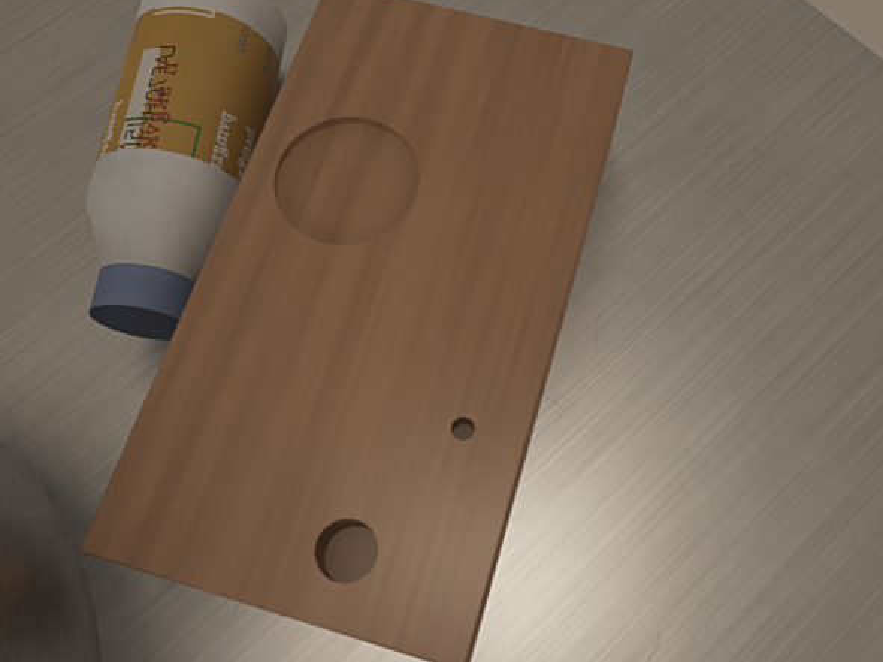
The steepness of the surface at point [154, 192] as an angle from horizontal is 28 deg.
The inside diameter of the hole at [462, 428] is 0.6 cm.
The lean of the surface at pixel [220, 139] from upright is 43 deg.
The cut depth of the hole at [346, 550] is 1.5 cm.
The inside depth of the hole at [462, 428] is 0.8 cm.
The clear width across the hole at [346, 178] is 4.1 cm.
